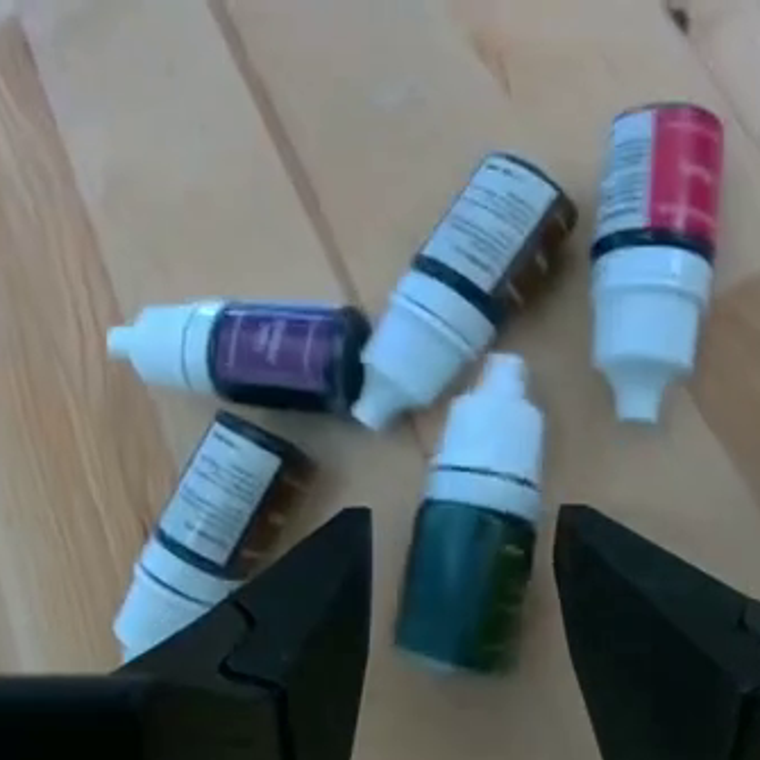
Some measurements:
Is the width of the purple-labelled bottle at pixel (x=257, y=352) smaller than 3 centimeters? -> Yes.
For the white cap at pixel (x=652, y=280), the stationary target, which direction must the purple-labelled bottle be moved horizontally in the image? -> Right.
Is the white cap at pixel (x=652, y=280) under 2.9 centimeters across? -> Yes.
